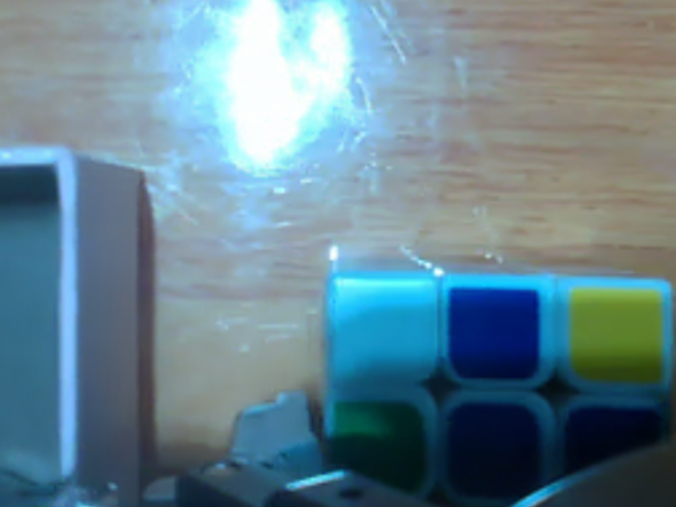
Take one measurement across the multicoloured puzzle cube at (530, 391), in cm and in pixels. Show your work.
True size: about 5.4 cm
Opposite edges: (328, 388), (669, 394)
Apparent size = sqrt((669 - 328)^2 + (394 - 388)^2) = 341 px
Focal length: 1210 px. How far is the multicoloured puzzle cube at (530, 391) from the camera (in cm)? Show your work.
Depth = focal length * true size / apparent size = 1210 * 5.4 / 341 = 19.2 cm
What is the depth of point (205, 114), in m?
0.254
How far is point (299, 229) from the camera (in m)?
0.253
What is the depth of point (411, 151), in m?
0.253
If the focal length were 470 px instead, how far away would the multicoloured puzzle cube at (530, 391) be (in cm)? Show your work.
Depth = focal length * true size / apparent size = 470 * 5.4 / 341 = 7.4 cm
